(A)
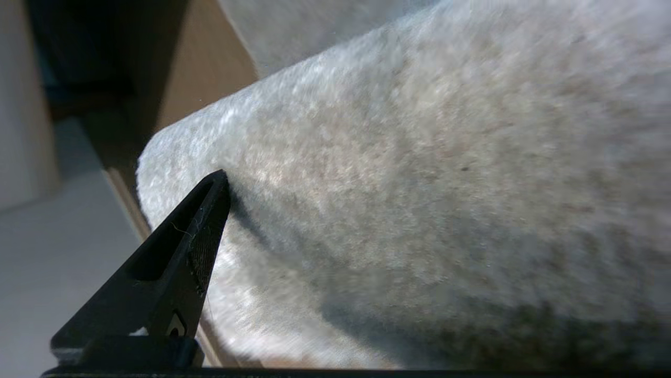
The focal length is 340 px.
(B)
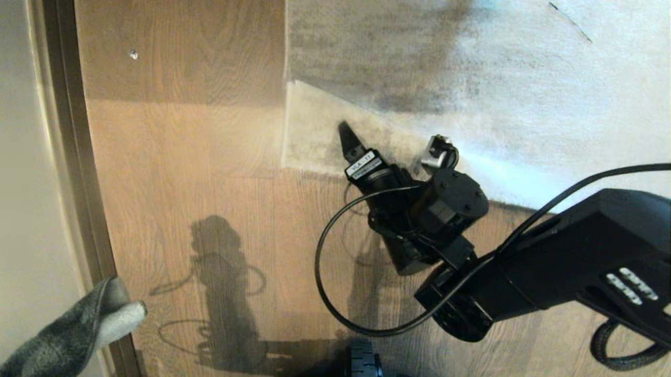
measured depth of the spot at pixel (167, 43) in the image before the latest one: 38 centimeters
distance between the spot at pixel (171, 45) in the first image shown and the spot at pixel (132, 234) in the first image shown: 39 centimeters
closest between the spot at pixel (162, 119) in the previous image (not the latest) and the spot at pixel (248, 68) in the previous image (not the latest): the spot at pixel (248, 68) in the previous image (not the latest)
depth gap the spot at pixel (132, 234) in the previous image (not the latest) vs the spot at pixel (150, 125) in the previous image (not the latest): 12 centimeters
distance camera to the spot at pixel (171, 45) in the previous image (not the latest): 37 centimeters
